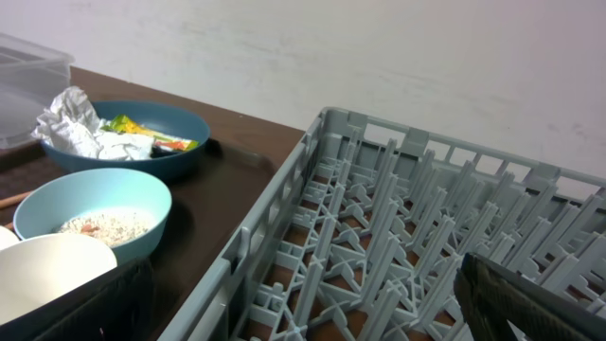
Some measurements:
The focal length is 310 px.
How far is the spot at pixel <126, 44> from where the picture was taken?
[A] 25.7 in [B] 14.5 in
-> [A]
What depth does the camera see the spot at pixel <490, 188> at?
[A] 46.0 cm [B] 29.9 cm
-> [A]
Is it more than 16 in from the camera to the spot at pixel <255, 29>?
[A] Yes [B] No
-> [A]
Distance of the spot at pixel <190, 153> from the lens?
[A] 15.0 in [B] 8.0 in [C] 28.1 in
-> [A]
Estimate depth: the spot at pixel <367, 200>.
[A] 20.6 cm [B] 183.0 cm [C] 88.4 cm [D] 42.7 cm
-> [D]
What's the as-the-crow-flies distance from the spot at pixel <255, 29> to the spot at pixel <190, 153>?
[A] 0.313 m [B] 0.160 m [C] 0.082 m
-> [A]
